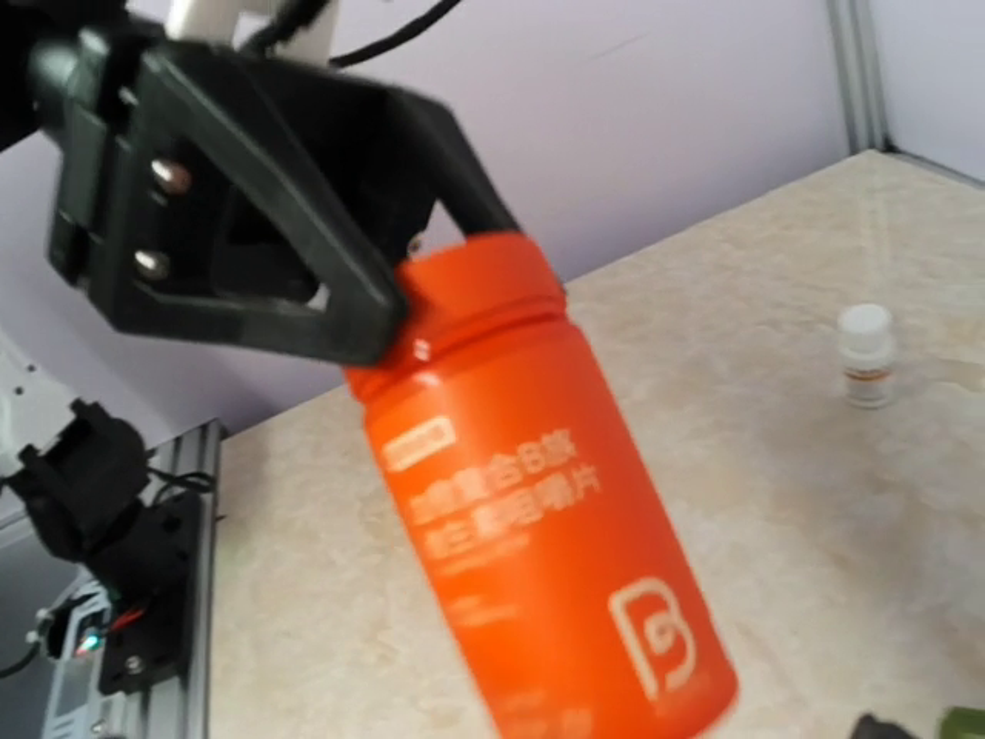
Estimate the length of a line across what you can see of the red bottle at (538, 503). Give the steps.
Physical span: about 4.7 cm
Endpoints: (420, 556), (640, 459)
Span in the image = sqrt((640 - 420)^2 + (556 - 459)^2) = 240 px
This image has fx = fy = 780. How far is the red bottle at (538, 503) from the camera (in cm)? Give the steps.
Distance = focal length * physical span / span in the image = 780 * 4.7 / 240 = 15.3 cm
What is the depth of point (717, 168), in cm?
76.9
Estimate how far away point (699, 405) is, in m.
0.517
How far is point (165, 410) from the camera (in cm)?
73.8
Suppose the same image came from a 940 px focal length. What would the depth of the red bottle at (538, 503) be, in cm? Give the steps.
Distance = focal length * physical span / span in the image = 940 * 4.7 / 240 = 18.4 cm
